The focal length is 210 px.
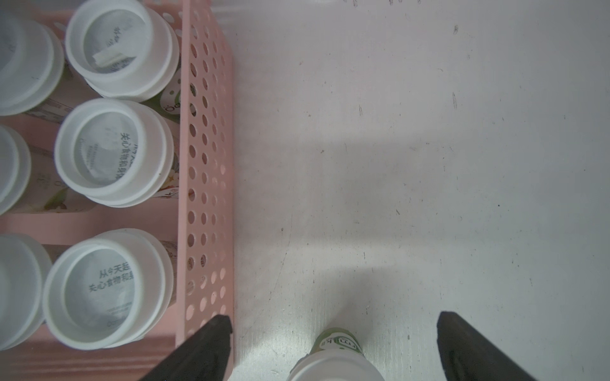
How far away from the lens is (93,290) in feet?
0.470

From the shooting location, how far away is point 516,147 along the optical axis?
217mm

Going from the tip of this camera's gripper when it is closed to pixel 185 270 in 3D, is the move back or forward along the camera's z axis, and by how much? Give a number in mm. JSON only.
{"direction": "forward", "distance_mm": 34}

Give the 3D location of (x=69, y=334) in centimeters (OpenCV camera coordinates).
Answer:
(-15.7, 7.9, 13.3)

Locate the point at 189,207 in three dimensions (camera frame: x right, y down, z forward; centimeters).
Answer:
(-8.4, 0.5, 13.9)

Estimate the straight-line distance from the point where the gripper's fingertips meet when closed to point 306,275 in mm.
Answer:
115

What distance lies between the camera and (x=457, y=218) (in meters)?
0.210

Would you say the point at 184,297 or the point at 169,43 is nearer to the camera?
the point at 184,297

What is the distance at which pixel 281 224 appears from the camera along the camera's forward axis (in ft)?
0.698

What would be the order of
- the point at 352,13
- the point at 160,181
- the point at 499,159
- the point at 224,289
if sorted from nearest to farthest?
the point at 160,181
the point at 224,289
the point at 499,159
the point at 352,13

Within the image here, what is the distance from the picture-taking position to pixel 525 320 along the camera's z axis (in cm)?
19.6

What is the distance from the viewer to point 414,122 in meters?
0.222

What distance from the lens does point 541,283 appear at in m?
0.200

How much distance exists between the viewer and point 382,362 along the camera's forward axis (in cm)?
19.5

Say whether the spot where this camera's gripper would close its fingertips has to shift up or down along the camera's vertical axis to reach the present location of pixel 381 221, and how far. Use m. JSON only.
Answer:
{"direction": "up", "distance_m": 0.030}

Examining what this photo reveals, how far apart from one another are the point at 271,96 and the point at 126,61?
0.384 feet

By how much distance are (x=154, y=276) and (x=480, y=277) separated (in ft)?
0.880

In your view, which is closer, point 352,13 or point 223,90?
point 223,90

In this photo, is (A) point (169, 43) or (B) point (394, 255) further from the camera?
(B) point (394, 255)

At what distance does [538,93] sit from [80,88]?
1.444 feet

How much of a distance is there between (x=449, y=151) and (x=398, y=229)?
91 millimetres

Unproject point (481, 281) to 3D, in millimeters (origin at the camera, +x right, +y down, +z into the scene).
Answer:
(153, 73, 202)

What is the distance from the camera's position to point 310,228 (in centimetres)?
21.2

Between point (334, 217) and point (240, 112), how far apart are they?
0.474 feet

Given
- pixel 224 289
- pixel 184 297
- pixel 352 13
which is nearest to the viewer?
pixel 184 297

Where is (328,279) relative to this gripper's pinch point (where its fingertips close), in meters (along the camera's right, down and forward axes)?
(0.005, 0.022, 0.111)

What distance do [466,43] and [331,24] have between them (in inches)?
5.81
